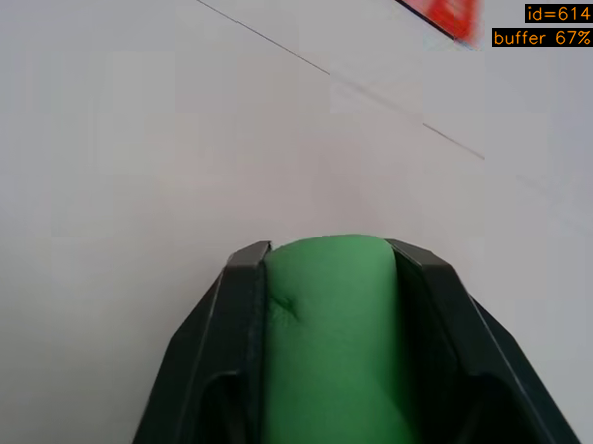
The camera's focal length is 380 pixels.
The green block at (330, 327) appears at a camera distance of 6.8 centimeters.
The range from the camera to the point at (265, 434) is 6.2 centimeters.
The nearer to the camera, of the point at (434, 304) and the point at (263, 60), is the point at (434, 304).
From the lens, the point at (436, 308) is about 6.3 centimeters away.
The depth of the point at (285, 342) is 6.9 centimeters.
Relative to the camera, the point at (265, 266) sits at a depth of 7.9 centimeters.
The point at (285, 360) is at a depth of 6.7 centimeters.
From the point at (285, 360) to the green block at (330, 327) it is 1.0 centimeters.
